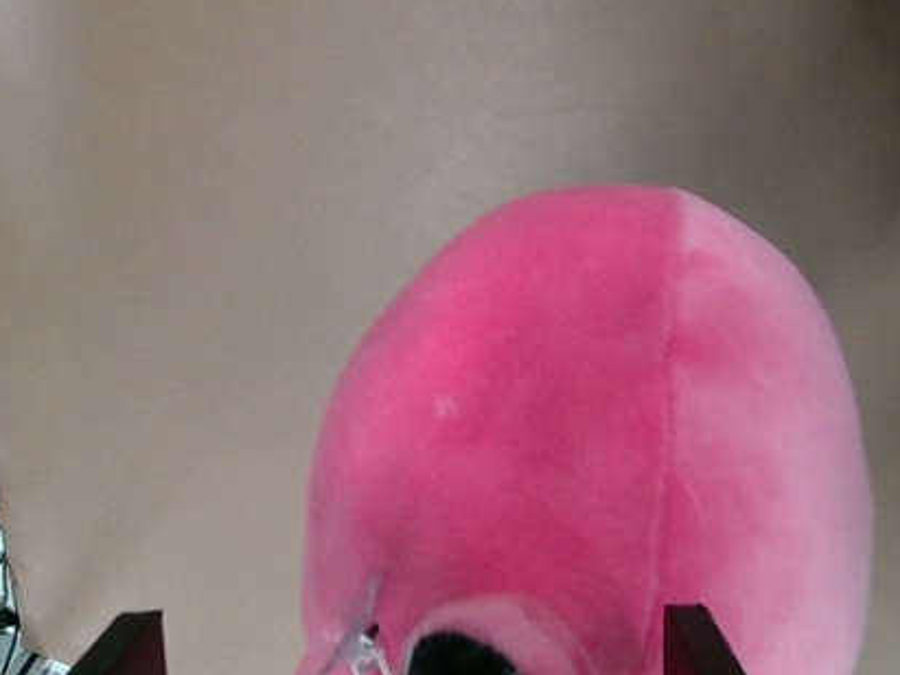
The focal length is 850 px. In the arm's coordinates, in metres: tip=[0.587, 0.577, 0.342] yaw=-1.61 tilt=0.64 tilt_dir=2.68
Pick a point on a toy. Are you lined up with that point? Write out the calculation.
Toy: at (590, 428)
Spot straight below the gripper: (415, 621)
Offset right in the picture ≈ 0.026 m
Offset up in the picture ≈ 0.025 m
Picture right, in the arm's axes = (cos(yaw), sin(yaw)) = (cos(-1.61), sin(-1.61)) = (-0.039, -0.999)
Picture up, in the arm's axes = (-sin(yaw), cos(yaw)) = (0.999, -0.039)
Move = offset right × picture right + offset up × picture up = 0.026 × (-0.039, -0.999) + 0.025 × (0.999, -0.039) = (0.024, -0.027) m
Target = tip + move = (0.587, 0.577) + (0.024, -0.027) = (0.611, 0.550) m
Distance to move = √(0.024² + (-0.027)²) = 0.036 m
Lined up (within 0.02 m)? 0.036 ≥ 0.02, so no
